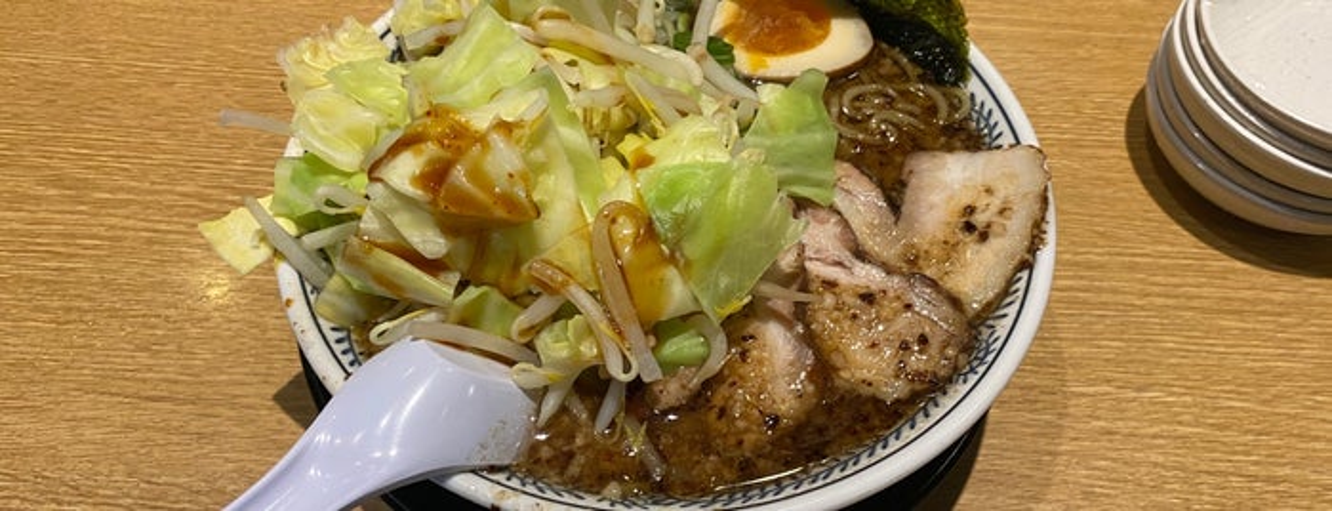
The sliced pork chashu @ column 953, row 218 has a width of 5.8 centimetres.
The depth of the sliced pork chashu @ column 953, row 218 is 41.6 centimetres.
